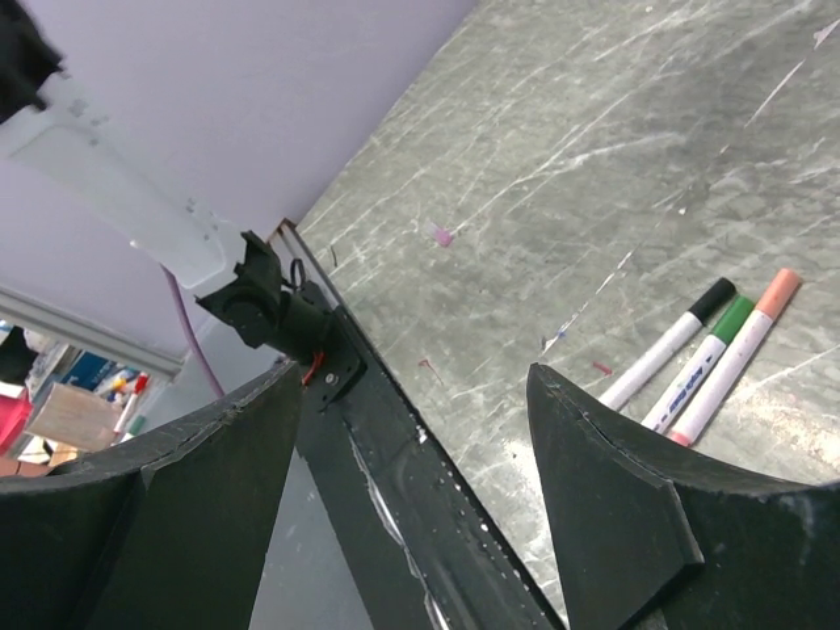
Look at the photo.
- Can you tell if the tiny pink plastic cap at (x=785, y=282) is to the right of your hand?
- Yes
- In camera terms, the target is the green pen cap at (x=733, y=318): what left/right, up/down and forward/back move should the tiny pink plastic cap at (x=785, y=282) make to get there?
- Left by 25 mm, down by 21 mm, forward by 11 mm
